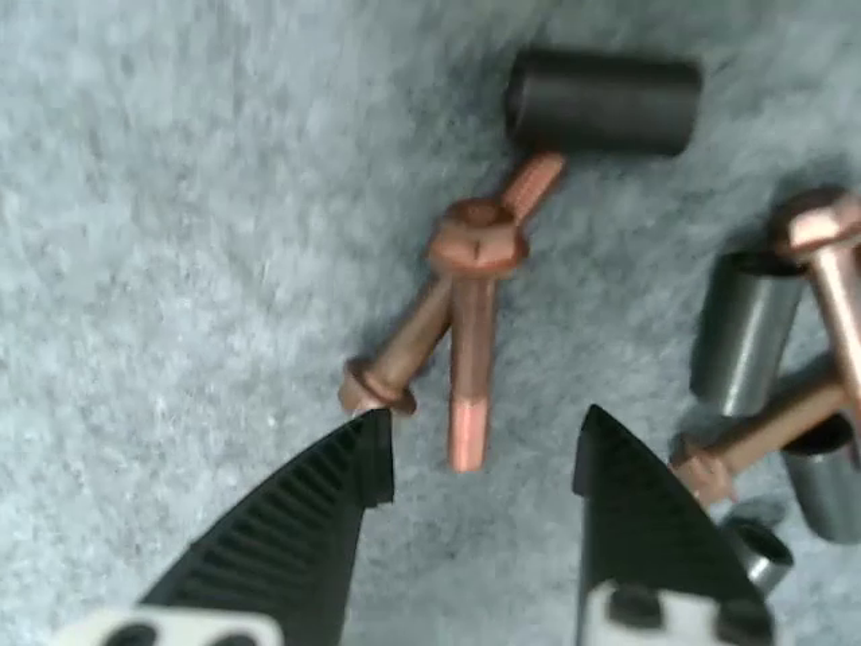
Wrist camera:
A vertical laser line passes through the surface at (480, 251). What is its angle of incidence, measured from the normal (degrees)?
About 8 deg.
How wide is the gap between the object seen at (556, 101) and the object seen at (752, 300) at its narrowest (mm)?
About 30 millimeters.
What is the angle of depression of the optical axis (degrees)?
About 65 deg.
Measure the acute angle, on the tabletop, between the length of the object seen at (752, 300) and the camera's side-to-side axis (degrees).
About 87 deg.
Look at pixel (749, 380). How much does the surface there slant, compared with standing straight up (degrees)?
About 85 deg.
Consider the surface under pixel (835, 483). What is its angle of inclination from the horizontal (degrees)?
About 8 deg.
